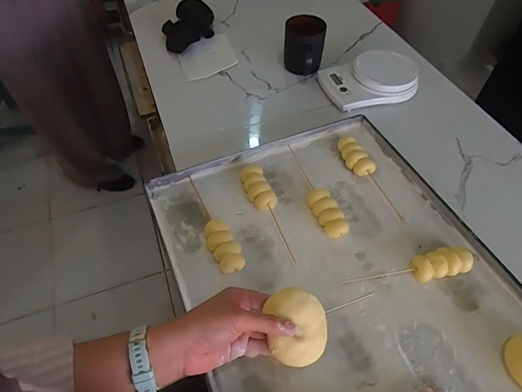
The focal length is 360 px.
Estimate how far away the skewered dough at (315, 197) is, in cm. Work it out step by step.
Opposite edges: (287, 145), (343, 236)
Real span ≈ 16.7 cm
Span in pixels = √((343 − 287)² + (236 − 145)²) = 107 px
Depth = focal length × real span ÷ span in pixels = 360 × 16.7 ÷ 107 = 56.2 cm
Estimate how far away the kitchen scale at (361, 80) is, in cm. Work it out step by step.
Opposite edges: (320, 85), (418, 69)
Real span ≈ 19.9 cm
Span in pixels = √((418 − 320)² + (85 − 69)²) = 99 px
Depth = focal length × real span ÷ span in pixels = 360 × 19.9 ÷ 99 = 72.4 cm
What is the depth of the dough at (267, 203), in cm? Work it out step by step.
Opposite edges: (244, 166), (295, 262)
Real span ≈ 16.3 cm
Span in pixels = √((295 − 244)² + (262 − 166)²) = 109 px
Depth = focal length × real span ÷ span in pixels = 360 × 16.3 ÷ 109 = 53.8 cm
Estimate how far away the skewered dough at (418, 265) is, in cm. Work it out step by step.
Opposite edges: (342, 283), (472, 255)
Real span ≈ 17.9 cm
Span in pixels = √((472 − 342)² + (283 − 255)²) = 133 px
Depth = focal length × real span ÷ span in pixels = 360 × 17.9 ÷ 133 = 48.5 cm
